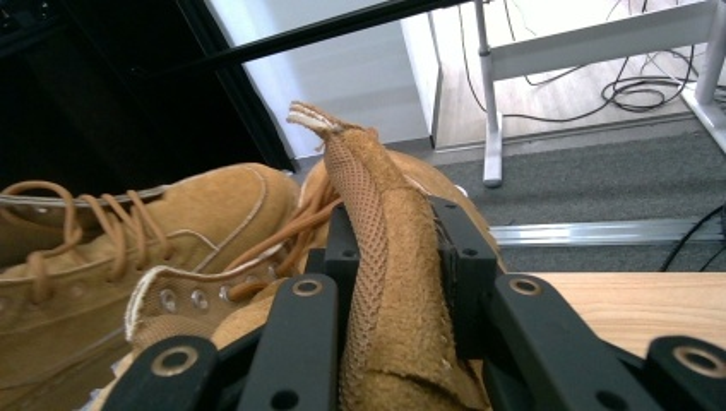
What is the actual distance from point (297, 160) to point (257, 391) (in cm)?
196.7

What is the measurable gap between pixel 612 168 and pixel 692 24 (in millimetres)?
530

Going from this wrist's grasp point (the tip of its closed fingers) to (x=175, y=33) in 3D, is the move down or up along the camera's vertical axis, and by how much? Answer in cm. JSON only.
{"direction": "up", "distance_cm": 51.5}

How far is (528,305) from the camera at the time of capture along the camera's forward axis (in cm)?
6.6

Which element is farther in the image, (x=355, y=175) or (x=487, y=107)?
(x=487, y=107)

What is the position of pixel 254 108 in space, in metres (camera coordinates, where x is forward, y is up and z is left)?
(1.679, 0.434, 0.488)

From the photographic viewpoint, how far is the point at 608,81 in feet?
5.57

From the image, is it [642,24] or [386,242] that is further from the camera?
[642,24]

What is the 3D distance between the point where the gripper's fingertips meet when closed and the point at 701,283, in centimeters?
41.8

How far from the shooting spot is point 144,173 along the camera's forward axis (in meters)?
1.25

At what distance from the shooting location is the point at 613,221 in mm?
1167

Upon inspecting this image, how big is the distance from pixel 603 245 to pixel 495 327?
127.2 cm

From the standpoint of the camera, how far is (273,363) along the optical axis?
0.05 metres

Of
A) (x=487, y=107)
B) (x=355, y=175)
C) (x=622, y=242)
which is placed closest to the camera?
(x=355, y=175)

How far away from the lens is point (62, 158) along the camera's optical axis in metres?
1.07

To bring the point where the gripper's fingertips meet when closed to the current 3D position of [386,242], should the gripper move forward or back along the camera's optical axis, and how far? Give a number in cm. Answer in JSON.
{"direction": "back", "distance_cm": 3.2}

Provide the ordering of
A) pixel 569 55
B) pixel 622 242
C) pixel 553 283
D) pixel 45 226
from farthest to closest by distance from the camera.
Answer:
pixel 569 55, pixel 622 242, pixel 553 283, pixel 45 226

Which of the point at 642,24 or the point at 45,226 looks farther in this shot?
the point at 642,24

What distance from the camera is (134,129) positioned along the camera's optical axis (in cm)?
120.0

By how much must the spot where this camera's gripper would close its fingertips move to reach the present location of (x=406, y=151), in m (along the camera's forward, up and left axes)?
(1.655, 0.259, -0.201)

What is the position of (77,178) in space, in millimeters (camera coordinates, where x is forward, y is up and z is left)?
(1106, 78, 852)

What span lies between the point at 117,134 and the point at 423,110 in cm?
115.9

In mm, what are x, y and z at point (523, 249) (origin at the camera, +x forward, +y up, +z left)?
(1202, -144, -520)

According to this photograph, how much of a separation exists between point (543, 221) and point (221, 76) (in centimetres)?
120.2

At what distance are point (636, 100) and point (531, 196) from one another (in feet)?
2.29

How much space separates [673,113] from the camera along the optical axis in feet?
4.65

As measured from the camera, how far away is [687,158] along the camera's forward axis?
125.0 centimetres
